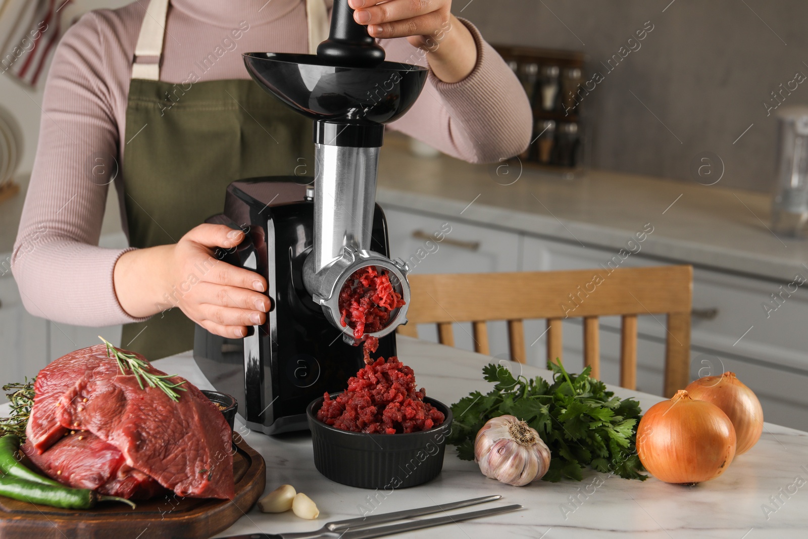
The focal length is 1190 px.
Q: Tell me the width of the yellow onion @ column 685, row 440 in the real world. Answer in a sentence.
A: Width-wise, the yellow onion @ column 685, row 440 comes in at 82 millimeters.
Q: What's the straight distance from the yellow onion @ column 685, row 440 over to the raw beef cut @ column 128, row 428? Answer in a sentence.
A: The straight-line distance between the yellow onion @ column 685, row 440 and the raw beef cut @ column 128, row 428 is 449 millimeters.
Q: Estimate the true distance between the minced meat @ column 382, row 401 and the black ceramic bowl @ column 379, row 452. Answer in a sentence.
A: The straight-line distance between the minced meat @ column 382, row 401 and the black ceramic bowl @ column 379, row 452 is 45 millimeters.
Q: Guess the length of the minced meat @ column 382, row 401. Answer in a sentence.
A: The span of the minced meat @ column 382, row 401 along its longest direction is 96 millimeters.
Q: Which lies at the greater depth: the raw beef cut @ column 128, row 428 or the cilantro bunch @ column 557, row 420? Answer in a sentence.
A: Depth comparison of the raw beef cut @ column 128, row 428 and the cilantro bunch @ column 557, row 420: the farther is the cilantro bunch.
